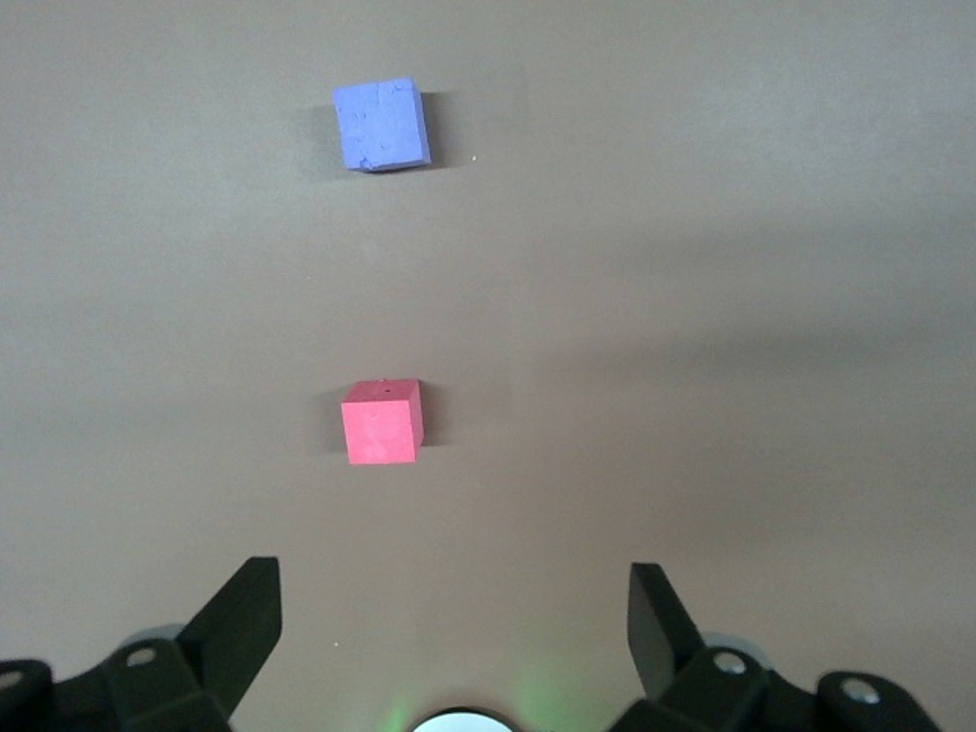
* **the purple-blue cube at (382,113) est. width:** 2.5 in
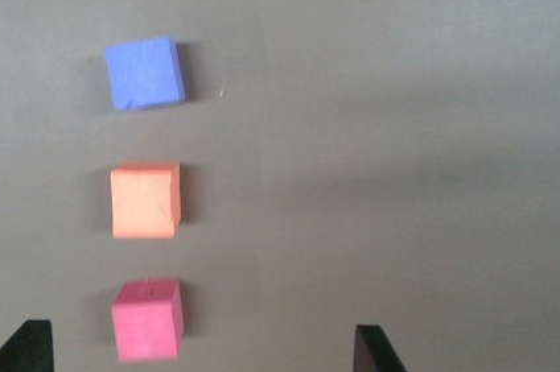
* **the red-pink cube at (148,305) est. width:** 2.6 in
